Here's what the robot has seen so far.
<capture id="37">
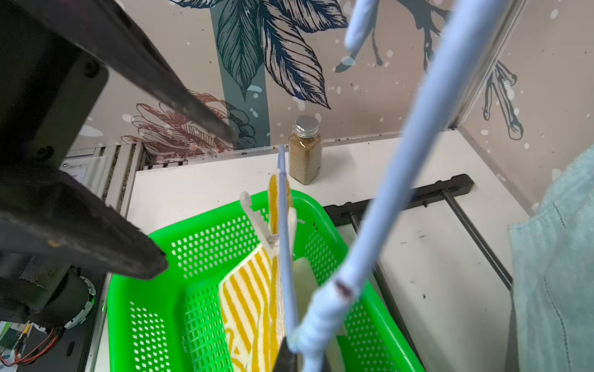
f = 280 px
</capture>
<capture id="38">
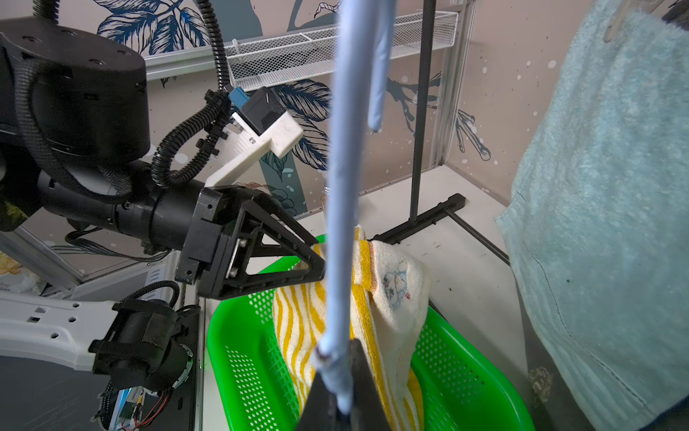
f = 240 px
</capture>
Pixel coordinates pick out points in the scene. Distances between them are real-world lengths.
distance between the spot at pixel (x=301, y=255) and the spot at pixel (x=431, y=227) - 45.0 cm
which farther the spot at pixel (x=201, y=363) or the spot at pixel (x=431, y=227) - the spot at pixel (x=431, y=227)
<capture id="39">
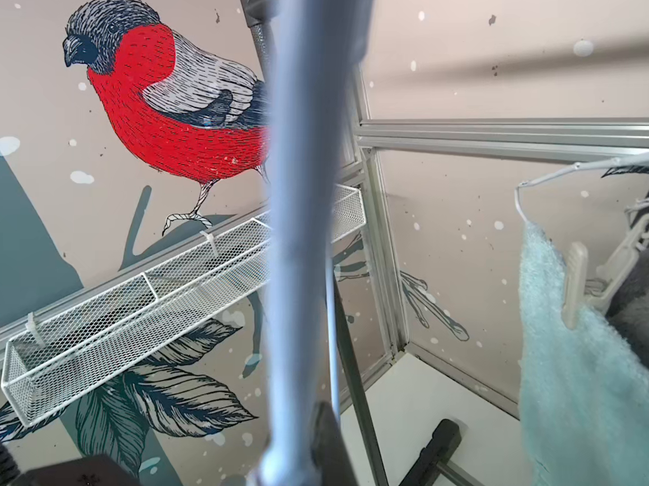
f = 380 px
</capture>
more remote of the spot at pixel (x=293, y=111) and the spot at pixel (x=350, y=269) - the spot at pixel (x=350, y=269)
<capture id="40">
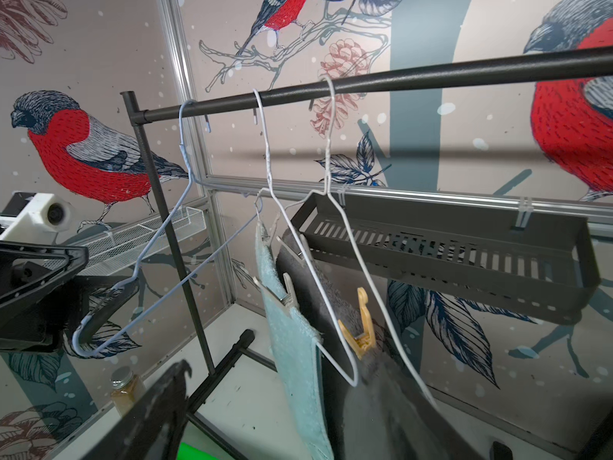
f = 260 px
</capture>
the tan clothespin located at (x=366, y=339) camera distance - 24.4 cm
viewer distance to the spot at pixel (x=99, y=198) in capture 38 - 16.9 cm
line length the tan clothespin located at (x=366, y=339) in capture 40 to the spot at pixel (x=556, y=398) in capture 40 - 52.4 cm
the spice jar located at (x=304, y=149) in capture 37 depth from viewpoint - 48.7 cm
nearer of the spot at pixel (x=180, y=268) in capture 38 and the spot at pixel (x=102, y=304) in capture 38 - the spot at pixel (x=180, y=268) in capture 38
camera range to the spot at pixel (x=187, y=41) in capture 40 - 64.6 cm
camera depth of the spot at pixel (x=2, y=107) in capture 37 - 10.4 cm
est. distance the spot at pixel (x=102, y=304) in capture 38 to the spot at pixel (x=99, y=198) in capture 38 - 24.0 cm
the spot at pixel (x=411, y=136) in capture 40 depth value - 49.0 cm
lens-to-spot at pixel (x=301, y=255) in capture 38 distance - 19.0 cm
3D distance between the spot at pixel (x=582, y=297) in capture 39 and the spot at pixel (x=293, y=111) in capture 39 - 23.9 cm
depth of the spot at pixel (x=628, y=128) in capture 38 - 18.2 cm
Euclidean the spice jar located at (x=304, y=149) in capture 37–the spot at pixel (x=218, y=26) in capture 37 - 24.2 cm
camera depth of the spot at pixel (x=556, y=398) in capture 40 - 52.2 cm
